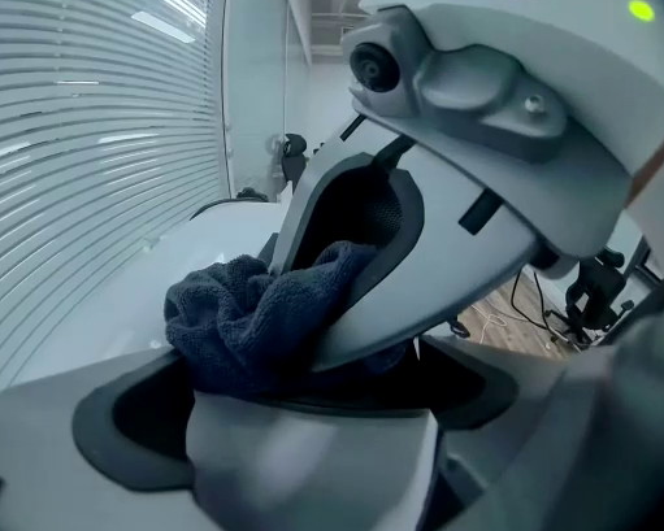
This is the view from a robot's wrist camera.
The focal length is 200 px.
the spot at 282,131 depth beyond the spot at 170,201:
91 cm
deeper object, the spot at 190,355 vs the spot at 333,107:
the spot at 333,107
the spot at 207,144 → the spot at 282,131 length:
105 cm
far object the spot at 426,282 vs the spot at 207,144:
the spot at 207,144
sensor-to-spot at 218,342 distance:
7 cm
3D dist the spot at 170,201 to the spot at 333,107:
262 cm
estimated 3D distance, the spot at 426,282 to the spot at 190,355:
9 cm
